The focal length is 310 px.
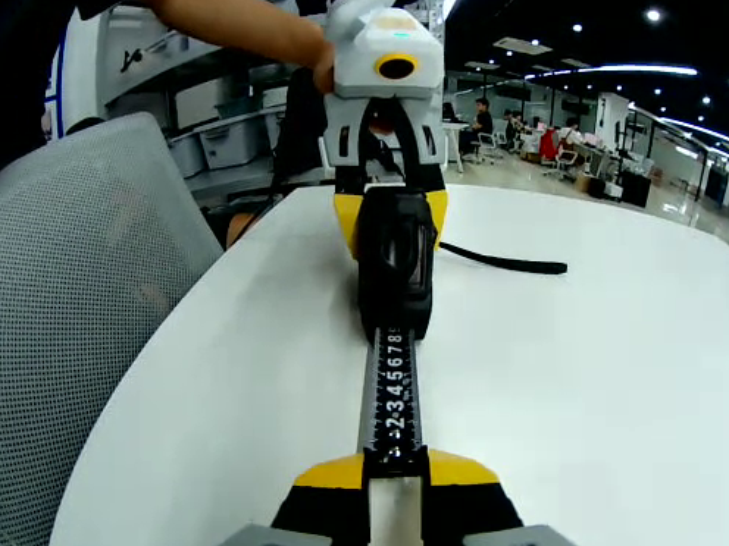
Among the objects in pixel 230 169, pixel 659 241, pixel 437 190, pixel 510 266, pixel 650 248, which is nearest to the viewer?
pixel 437 190

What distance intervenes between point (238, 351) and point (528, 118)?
6559 mm

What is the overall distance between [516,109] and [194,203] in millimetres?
6443

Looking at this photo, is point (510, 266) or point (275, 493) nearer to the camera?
point (275, 493)

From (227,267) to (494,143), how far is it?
5629mm

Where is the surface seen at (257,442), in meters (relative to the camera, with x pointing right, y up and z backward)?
(-0.057, -0.084, -0.135)

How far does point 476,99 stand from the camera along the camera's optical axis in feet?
16.400

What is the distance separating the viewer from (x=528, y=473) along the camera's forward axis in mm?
108

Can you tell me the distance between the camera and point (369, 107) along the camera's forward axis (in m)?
0.220

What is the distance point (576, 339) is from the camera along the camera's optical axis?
18.2 cm

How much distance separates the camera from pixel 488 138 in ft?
15.932

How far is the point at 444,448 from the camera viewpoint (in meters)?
0.128

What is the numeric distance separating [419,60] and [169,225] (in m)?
0.275

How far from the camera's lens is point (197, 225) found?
32.0 cm

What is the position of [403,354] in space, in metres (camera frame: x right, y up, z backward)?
(0.021, -0.045, -0.166)

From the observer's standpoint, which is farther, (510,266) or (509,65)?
(509,65)

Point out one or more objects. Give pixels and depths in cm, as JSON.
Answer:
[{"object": "tape measure", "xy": [397, 261], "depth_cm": 17.1}]

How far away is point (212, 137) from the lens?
1258 mm
